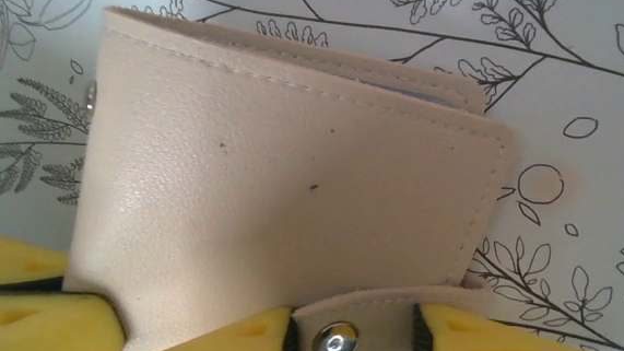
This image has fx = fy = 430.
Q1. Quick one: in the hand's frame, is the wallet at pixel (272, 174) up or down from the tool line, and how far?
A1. up 36 millimetres

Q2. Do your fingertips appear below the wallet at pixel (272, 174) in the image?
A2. yes

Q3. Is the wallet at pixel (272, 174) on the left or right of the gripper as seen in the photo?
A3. left

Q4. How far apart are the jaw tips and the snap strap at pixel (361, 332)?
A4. 5 millimetres

